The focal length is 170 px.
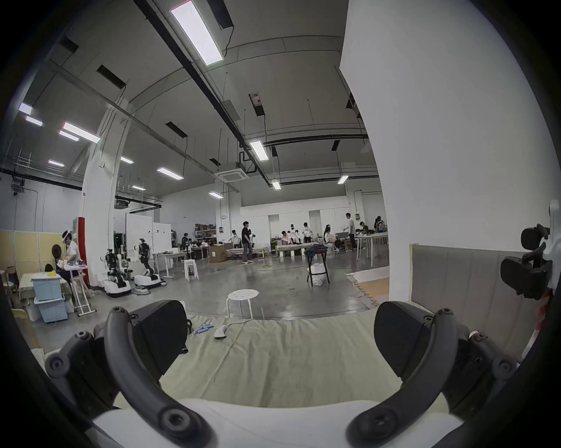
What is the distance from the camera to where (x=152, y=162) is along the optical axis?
6349mm

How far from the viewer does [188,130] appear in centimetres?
519.3

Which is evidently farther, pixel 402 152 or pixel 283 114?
pixel 283 114

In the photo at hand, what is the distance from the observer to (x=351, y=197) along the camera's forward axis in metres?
8.134

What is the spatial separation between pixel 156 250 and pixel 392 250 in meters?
5.914

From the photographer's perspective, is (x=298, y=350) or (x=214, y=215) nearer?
(x=298, y=350)

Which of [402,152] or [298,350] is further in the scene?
[402,152]

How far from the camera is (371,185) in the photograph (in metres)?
8.138

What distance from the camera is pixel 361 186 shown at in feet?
26.888

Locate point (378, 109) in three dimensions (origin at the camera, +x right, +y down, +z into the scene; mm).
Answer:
(851, -1006, 1055)

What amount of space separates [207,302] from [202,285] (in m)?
1.259

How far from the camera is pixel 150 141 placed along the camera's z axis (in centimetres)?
496.2

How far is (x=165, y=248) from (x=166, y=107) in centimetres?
484.0

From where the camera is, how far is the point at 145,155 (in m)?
5.651

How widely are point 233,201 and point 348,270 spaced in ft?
23.216

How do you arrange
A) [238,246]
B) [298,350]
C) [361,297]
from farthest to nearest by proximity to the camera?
[238,246], [361,297], [298,350]

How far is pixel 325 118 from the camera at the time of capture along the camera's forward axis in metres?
5.560

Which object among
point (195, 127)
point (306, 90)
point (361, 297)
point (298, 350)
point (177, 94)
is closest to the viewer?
point (298, 350)

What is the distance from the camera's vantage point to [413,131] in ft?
2.386

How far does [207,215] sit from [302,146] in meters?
6.311

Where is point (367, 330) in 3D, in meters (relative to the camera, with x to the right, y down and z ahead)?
(0.443, 0.543, 0.667)

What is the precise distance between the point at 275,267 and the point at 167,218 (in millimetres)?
7971

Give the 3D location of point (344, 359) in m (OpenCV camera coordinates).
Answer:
(0.257, 0.550, 0.497)
